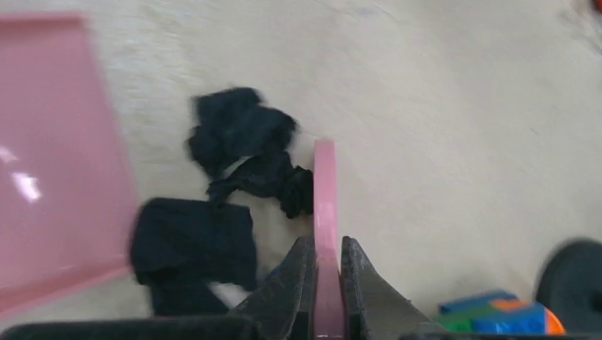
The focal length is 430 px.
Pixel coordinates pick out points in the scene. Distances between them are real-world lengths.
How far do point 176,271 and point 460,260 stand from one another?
0.712 ft

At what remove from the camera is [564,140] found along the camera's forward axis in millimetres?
369

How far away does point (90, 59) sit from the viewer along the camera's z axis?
0.834 ft

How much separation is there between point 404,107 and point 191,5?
6.32 inches

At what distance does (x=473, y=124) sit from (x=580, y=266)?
16.6cm

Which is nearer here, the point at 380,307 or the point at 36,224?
the point at 380,307

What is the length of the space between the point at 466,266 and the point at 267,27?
237mm

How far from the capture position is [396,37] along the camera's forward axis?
1.035 feet

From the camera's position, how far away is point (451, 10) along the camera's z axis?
0.330 m

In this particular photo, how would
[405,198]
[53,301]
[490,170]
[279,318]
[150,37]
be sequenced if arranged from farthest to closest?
[490,170]
[405,198]
[150,37]
[53,301]
[279,318]

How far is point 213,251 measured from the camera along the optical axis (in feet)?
0.846

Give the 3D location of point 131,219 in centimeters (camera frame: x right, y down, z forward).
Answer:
(-10.0, 3.0, 25.9)

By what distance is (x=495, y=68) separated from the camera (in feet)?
1.128

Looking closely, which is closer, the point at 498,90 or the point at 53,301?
the point at 53,301

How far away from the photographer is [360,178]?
0.306 meters

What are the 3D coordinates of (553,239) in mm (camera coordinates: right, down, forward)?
(228, 62, 365)

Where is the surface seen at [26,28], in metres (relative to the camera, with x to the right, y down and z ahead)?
(-0.148, -0.076, 0.245)

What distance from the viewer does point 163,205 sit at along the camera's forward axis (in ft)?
0.844

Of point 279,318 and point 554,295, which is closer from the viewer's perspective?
point 279,318

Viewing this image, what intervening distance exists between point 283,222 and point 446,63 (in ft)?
0.580

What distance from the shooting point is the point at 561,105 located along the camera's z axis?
0.368 metres

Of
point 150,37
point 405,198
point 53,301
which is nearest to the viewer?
point 53,301

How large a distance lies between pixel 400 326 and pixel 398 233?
24.8cm
